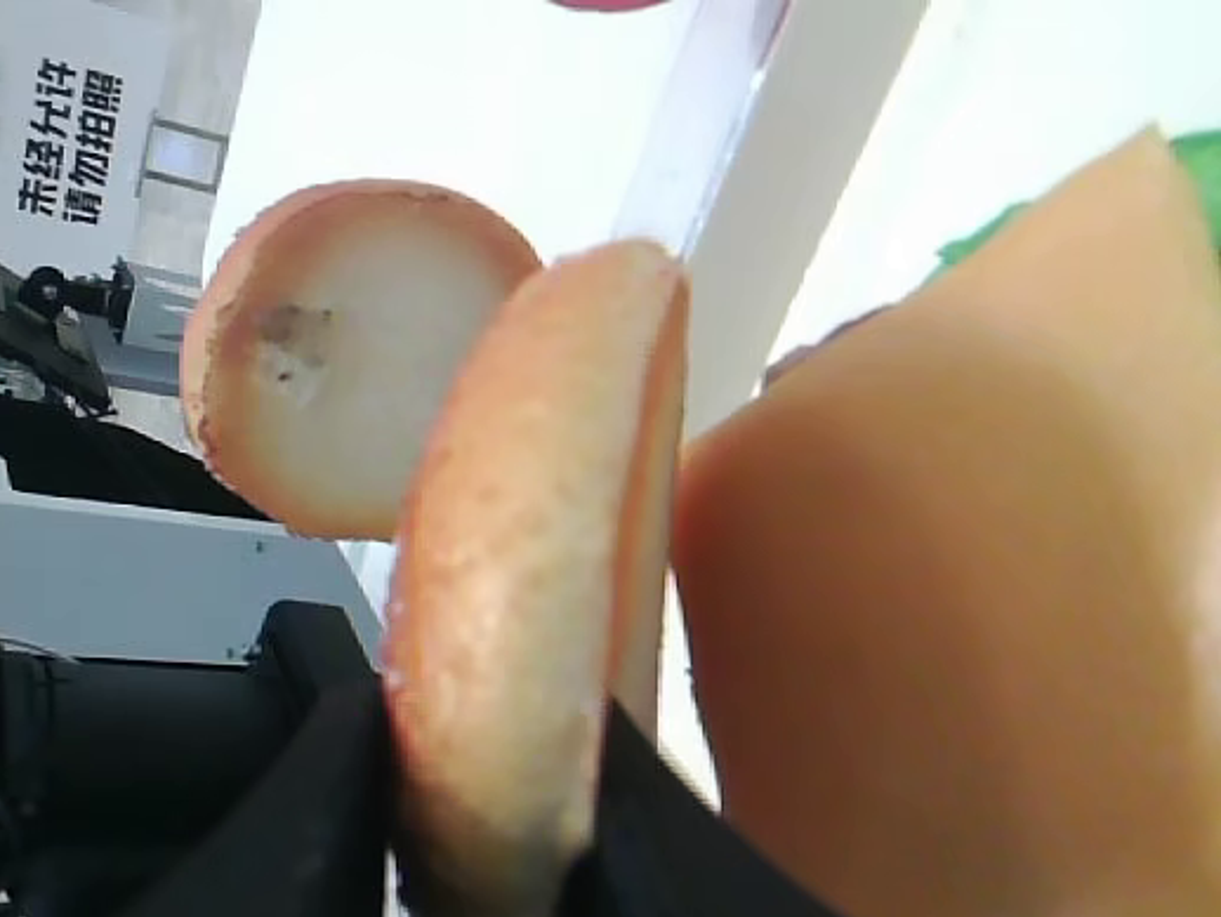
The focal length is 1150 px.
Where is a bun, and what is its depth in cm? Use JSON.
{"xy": [342, 307], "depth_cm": 27.5}
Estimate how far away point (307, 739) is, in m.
0.105
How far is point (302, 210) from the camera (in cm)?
26.5
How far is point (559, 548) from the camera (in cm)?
9.8
